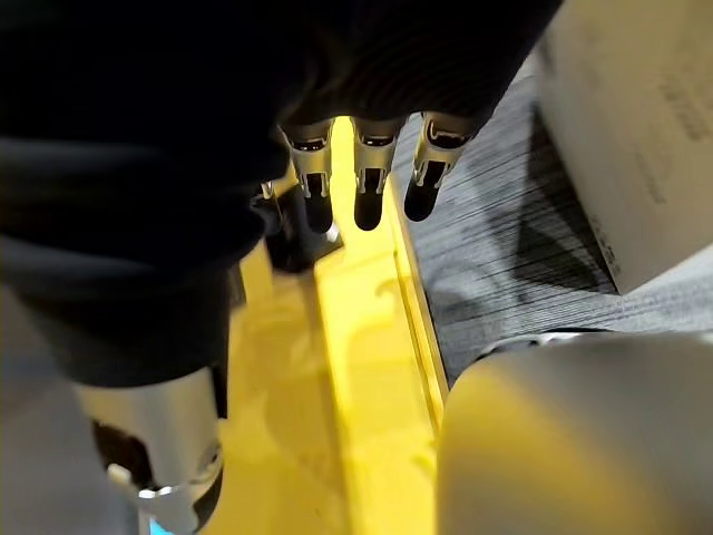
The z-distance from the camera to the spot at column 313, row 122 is 8.0cm.
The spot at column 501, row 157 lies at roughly 54.7cm from the camera.
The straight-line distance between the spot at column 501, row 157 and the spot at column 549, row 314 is 26.4cm.
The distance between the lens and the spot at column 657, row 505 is 5.4cm.
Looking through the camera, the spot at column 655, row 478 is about 5.7cm away.
